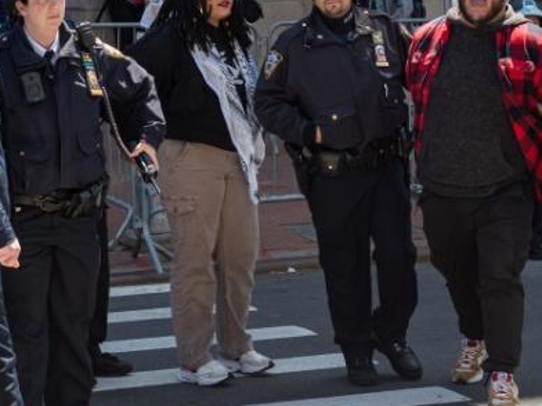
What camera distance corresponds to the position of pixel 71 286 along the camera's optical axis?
7244mm

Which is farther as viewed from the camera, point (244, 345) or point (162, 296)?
point (162, 296)

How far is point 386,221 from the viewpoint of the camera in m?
8.24

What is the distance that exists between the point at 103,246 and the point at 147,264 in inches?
144

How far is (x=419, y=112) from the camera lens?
782 centimetres

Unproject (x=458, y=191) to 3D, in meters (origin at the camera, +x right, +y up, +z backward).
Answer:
(0.79, 0.05, -7.68)

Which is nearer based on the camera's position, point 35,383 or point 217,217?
point 35,383

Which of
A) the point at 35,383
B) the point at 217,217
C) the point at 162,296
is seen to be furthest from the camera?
the point at 162,296

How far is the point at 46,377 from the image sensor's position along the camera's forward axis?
289 inches

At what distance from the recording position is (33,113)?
7.12 m

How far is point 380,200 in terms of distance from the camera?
823 centimetres

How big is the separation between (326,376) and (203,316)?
2.24 feet

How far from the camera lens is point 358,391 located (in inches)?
326

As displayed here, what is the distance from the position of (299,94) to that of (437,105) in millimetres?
737

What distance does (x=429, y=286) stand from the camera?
35.9ft

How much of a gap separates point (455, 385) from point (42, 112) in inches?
92.6

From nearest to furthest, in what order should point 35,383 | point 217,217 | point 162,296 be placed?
point 35,383, point 217,217, point 162,296

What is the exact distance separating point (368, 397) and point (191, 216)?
1.14 metres

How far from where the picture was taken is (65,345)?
7332mm

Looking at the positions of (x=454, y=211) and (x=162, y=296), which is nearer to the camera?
(x=454, y=211)

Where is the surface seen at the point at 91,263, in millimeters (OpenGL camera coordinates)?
(-709, -238, -7323)

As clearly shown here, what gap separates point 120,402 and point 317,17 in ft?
6.34

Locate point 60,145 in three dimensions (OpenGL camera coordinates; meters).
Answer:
(-0.81, 0.22, -7.12)
